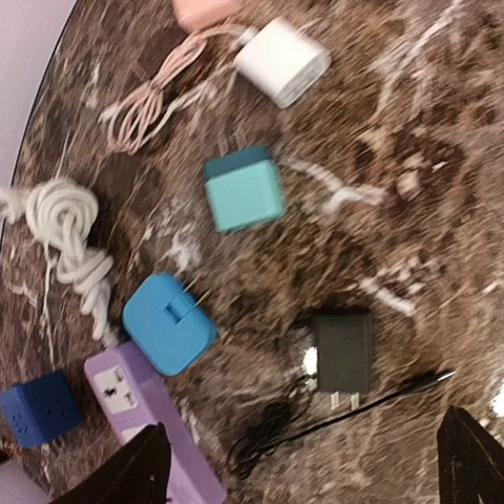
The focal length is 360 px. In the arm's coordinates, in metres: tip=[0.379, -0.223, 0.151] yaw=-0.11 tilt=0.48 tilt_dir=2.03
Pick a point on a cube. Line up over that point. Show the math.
Cube: pixel (41, 412)
Spot straight below the gripper: (342, 344)
Offset right in the image: about -0.260 m
Offset up in the image: about -0.089 m
Image right, in the arm's axes = (cos(yaw), sin(yaw)) = (cos(-0.11), sin(-0.11)) = (0.994, -0.110)
Image up, in the arm's axes = (-sin(yaw), cos(yaw)) = (0.110, 0.994)
Move = offset right * image right + offset up * image up = -0.260 * (0.994, -0.110) + (-0.089) * (0.110, 0.994) = (-0.268, -0.060) m
Target = tip + move = (0.379, -0.223) + (-0.268, -0.060) = (0.111, -0.283) m
Distance to move = sqrt((-0.268)^2 + (-0.060)^2) = 0.275 m
Already lined up (within 0.02 m)? 0.275 >= 0.02, so no
